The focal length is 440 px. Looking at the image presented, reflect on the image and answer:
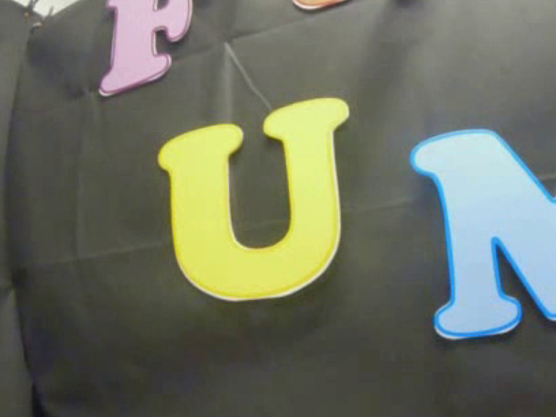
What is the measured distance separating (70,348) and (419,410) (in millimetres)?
767

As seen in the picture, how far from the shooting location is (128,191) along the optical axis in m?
0.878

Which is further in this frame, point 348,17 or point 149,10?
point 149,10

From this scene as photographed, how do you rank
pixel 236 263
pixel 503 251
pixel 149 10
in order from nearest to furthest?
pixel 503 251, pixel 236 263, pixel 149 10

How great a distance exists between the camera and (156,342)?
79.0 cm

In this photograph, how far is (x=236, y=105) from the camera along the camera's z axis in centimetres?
81.1

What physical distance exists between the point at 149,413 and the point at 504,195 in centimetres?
81.6

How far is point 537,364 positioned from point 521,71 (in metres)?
0.548

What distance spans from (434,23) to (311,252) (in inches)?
19.73

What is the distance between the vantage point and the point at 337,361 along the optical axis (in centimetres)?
65.9

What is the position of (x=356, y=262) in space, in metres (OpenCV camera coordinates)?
(0.122, 0.096, 0.671)

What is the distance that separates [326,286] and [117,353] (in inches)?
19.01

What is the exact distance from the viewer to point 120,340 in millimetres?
824

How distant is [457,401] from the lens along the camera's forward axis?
57.5cm

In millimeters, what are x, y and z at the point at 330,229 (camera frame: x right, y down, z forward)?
(84, 38, 699)

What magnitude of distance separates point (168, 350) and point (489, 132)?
717 mm

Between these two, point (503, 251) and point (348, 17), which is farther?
point (348, 17)

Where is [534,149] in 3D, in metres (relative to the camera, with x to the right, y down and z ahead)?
(0.390, -0.118, 0.588)

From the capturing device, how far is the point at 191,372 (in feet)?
2.474

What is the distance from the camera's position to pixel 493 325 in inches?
22.44

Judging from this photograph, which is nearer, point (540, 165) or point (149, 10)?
point (540, 165)

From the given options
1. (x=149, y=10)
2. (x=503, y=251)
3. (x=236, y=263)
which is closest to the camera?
(x=503, y=251)

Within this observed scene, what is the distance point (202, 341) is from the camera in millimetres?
752
